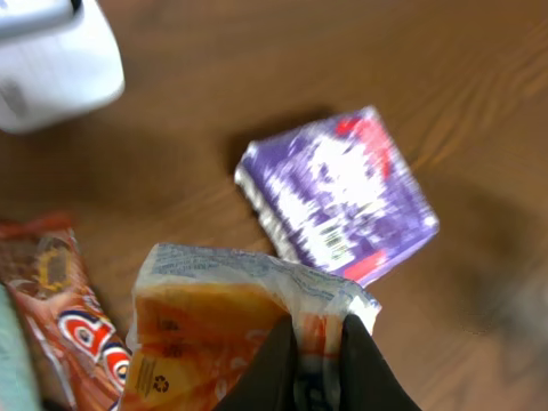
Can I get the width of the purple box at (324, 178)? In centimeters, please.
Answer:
12.7 centimeters
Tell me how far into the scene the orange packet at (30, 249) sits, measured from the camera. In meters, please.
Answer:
0.225 meters
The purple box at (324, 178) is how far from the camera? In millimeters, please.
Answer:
272 millimeters
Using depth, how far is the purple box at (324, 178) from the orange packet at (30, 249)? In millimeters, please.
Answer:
194 millimeters
